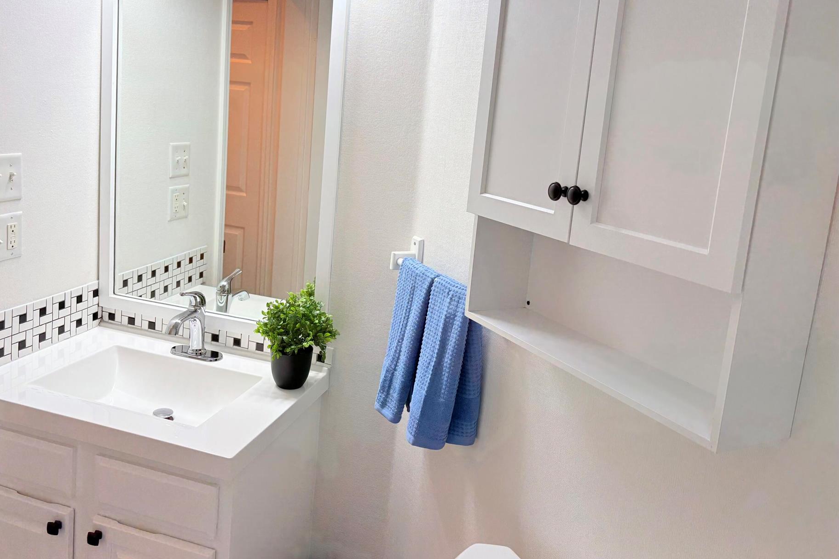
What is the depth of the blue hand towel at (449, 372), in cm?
163.3
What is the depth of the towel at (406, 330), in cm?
178.7
